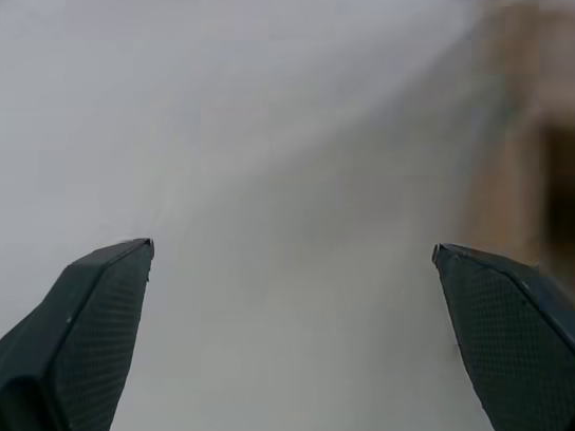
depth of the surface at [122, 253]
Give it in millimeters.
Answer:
Roughly 82 mm
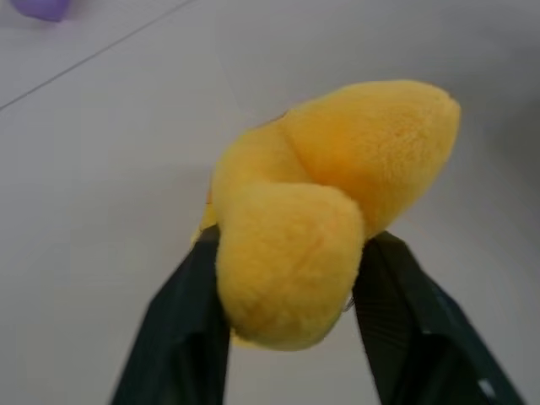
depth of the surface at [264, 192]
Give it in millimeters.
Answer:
Roughly 66 mm
